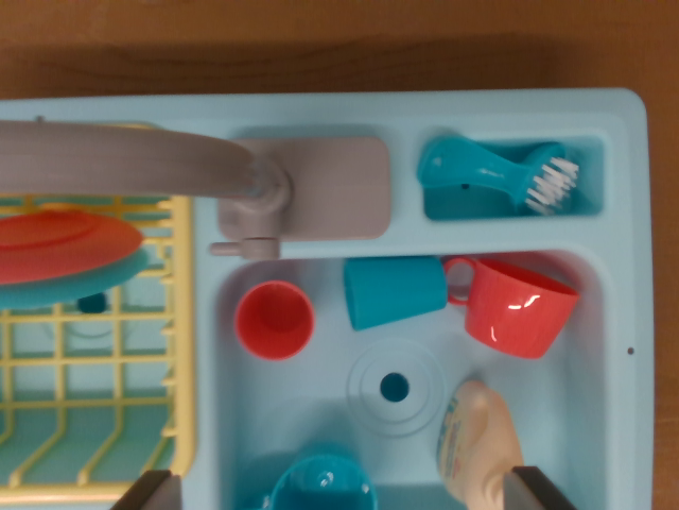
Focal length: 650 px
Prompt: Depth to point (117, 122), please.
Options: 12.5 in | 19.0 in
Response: 12.5 in

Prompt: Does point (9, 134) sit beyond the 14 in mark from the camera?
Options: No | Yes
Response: No

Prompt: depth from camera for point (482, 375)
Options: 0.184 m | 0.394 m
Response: 0.394 m

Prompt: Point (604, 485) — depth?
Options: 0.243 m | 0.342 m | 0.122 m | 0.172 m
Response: 0.342 m

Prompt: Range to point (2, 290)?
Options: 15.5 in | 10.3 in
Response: 10.3 in

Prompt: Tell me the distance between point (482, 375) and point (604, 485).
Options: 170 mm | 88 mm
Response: 88 mm

